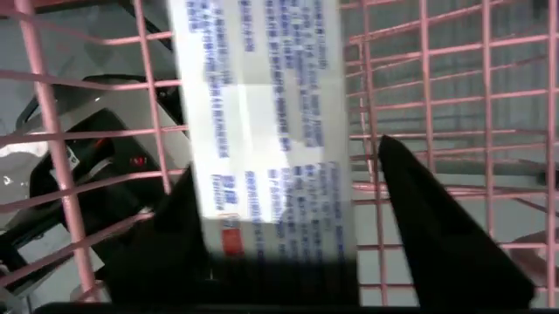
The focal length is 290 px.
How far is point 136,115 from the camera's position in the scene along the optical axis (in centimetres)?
61.5

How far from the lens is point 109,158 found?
0.672 metres

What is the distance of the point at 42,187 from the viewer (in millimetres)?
719

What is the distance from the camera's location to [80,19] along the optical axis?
83.6cm

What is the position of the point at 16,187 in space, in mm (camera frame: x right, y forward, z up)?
(-623, 711, -72)

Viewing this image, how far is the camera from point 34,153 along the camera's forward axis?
26.88 inches

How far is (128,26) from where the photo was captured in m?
0.804

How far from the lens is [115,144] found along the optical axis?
63.7cm

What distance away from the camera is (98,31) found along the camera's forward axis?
0.827m

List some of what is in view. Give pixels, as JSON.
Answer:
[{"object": "box", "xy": [261, 131]}]
